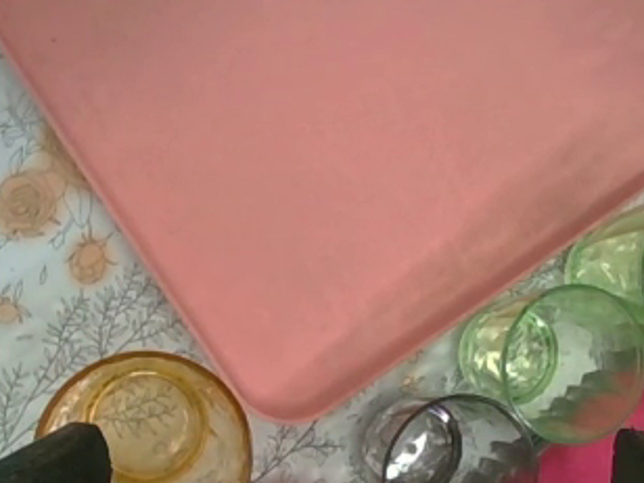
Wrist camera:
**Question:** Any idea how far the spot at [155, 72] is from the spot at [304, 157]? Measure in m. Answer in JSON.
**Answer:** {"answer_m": 0.082}

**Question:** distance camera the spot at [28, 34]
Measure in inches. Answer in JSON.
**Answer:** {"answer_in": 15.7}

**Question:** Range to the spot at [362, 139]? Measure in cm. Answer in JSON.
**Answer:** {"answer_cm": 42.9}

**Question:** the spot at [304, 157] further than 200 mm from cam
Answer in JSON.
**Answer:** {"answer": true}

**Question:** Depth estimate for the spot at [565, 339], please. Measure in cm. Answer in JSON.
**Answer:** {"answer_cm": 39.0}

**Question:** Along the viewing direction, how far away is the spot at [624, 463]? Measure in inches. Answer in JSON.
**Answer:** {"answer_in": 5.4}

